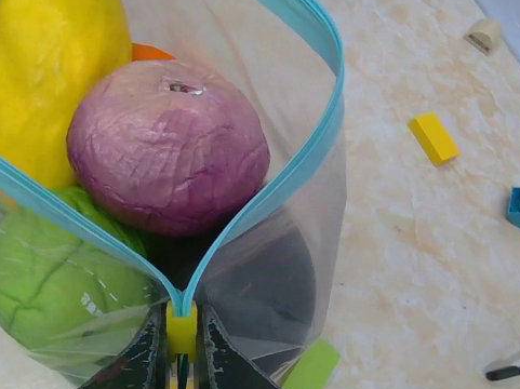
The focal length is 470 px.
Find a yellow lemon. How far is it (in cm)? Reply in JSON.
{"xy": [55, 44], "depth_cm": 17.6}
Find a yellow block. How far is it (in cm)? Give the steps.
Location: (428, 129)
Edge pixels: (420, 116), (448, 160)
Apparent size = √((448 - 420)² + (160 - 116)²) = 52 px
Real size ≈ 5.0 cm
Distance = focal length × real size / apparent size = 470 × 5.0 / 52 = 45.2 cm
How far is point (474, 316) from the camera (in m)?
0.400
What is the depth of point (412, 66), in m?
0.488
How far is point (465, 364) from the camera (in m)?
0.382
